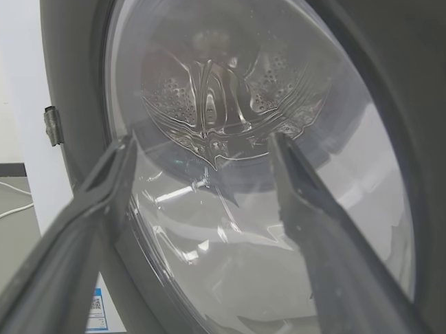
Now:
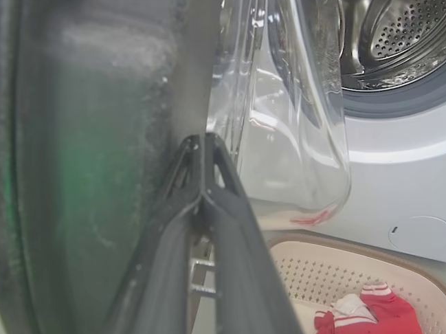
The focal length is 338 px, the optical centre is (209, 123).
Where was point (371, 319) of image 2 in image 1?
out of view
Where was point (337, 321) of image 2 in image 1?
out of view
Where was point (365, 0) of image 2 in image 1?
[234, 59]
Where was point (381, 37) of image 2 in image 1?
[258, 91]
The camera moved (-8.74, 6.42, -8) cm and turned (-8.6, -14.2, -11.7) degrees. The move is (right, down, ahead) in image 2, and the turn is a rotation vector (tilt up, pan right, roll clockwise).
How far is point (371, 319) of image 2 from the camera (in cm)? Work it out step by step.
Same point in image 1: out of view, so can't triangulate
Depth: about 50.9 cm
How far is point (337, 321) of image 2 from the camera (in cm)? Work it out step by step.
Same point in image 1: out of view, so can't triangulate
Depth: about 51.1 cm
